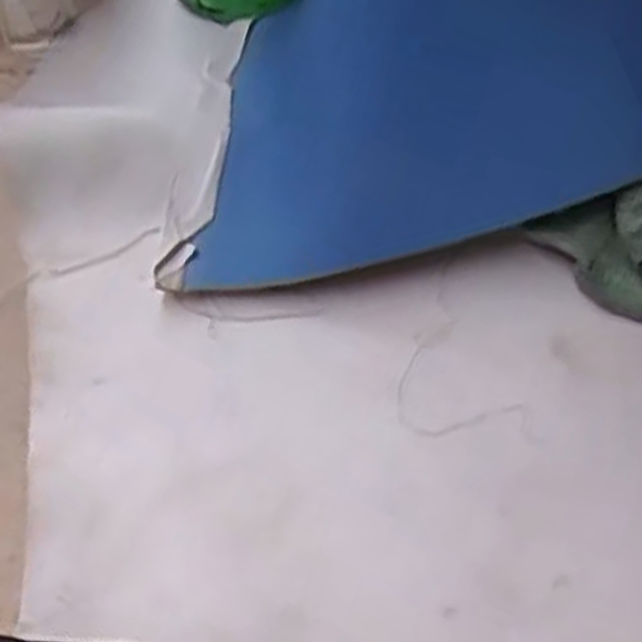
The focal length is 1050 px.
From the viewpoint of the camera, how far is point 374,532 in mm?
796

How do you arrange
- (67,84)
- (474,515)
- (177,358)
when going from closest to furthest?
(474,515)
(177,358)
(67,84)

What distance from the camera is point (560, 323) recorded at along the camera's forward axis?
2.983 ft

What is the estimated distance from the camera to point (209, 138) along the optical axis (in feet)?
3.397

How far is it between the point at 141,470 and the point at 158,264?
186mm

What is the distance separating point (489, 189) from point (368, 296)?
16.25 inches

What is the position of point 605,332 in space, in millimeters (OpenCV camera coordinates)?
(241, 9, 905)

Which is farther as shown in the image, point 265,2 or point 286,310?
point 265,2

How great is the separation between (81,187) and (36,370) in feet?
0.640

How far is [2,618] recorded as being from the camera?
30.07 inches

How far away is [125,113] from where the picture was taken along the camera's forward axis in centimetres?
103.4

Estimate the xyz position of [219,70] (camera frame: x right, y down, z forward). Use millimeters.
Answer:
(-108, -267, 1100)

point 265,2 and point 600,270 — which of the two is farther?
point 265,2

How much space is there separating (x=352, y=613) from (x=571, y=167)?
27.09 inches

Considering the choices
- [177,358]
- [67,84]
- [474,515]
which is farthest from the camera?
[67,84]

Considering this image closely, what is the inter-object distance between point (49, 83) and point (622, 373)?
673 mm

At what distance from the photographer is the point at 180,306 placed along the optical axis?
3.000 feet

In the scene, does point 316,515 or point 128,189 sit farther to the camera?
point 128,189

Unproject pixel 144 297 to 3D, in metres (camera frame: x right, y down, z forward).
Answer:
(-0.155, -0.021, 0.921)

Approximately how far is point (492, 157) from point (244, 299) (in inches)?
18.09

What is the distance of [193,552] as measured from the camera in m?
0.787

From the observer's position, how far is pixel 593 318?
912 mm

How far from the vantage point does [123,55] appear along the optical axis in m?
1.153
